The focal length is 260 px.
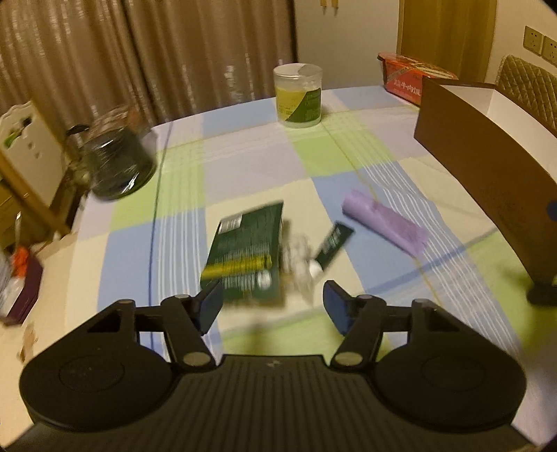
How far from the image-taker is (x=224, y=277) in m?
0.241

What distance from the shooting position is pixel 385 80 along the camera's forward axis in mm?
513

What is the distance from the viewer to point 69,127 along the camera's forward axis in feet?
3.440

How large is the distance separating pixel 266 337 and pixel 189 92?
1359 mm

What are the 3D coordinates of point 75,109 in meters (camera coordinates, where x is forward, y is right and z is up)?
(0.998, -1.072, 0.610)

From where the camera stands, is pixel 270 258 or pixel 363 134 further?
pixel 363 134

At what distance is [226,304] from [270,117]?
1.184 ft

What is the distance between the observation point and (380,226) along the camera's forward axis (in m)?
0.271

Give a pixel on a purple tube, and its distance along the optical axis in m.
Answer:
(385, 223), 0.269 m

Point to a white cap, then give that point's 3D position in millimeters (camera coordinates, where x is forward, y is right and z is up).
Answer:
(315, 269), at (244, 40, -45)

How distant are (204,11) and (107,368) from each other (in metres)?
1.427

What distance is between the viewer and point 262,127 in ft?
1.459

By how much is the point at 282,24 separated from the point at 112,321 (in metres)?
1.428

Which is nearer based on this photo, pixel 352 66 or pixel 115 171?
pixel 115 171

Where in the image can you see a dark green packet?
(245,252)

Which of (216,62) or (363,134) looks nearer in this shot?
(363,134)

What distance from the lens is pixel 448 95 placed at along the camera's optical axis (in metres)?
0.282

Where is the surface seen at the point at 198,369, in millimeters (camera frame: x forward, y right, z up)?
(57, -19, -38)

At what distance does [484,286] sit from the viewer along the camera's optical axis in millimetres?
215

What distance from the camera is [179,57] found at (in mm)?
1059
